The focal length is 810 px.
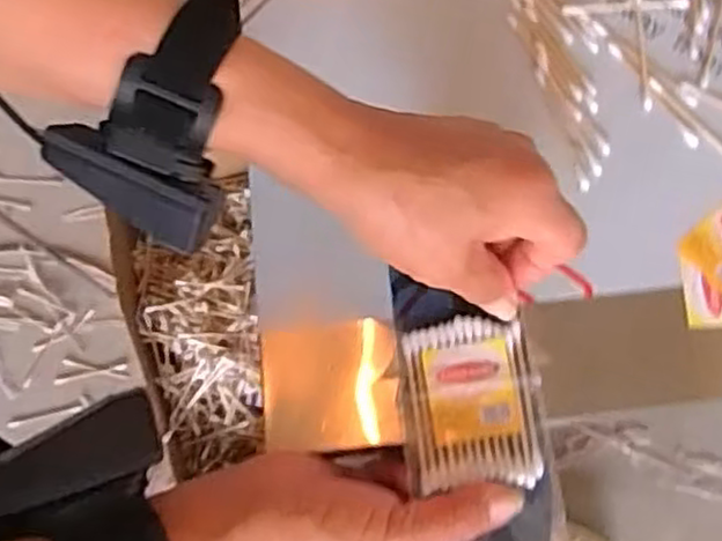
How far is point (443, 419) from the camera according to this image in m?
0.369

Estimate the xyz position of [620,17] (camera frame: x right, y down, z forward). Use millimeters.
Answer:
(141, -137, 425)

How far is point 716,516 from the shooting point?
78.0cm

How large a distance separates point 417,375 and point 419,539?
74 mm

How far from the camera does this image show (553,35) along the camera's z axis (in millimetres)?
424

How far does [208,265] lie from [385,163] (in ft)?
1.766

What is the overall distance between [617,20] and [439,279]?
0.666ft

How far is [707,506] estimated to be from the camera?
0.783 metres

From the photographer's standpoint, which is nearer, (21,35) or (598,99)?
(21,35)

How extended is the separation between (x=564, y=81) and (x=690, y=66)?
69 millimetres

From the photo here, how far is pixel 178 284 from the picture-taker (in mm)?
814

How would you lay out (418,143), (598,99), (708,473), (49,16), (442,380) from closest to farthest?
1. (49,16)
2. (418,143)
3. (442,380)
4. (598,99)
5. (708,473)

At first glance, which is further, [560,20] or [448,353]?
[560,20]

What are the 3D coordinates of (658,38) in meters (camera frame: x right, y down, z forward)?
(0.163, -0.126, 0.425)

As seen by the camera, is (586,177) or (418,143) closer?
(418,143)

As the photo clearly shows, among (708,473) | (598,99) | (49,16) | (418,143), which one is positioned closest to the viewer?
(49,16)

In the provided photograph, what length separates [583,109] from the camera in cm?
41.3

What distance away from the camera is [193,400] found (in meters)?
0.787

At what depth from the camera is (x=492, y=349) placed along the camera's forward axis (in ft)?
1.237

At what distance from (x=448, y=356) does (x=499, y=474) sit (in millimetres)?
57

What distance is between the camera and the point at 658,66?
16.37 inches

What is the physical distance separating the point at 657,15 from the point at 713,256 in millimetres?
139

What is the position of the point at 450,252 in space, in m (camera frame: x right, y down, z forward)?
(0.035, -0.007, 0.315)
